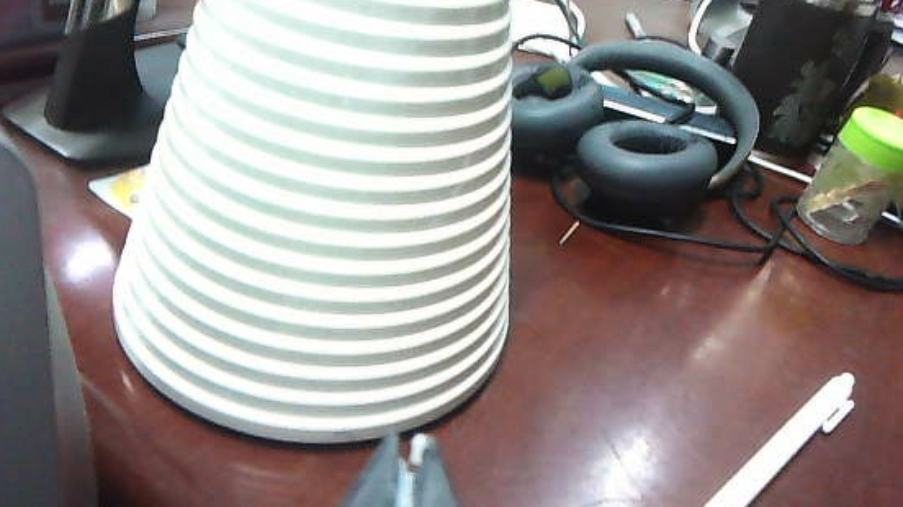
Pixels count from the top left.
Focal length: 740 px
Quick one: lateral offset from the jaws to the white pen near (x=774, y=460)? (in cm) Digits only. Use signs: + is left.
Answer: -12.9
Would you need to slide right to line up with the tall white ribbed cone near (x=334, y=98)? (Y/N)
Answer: N
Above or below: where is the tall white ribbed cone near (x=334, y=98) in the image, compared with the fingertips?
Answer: above
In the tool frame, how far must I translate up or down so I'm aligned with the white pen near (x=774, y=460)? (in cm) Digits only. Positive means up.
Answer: -17.2
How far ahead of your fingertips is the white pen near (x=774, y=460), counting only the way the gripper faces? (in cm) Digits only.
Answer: 14.4
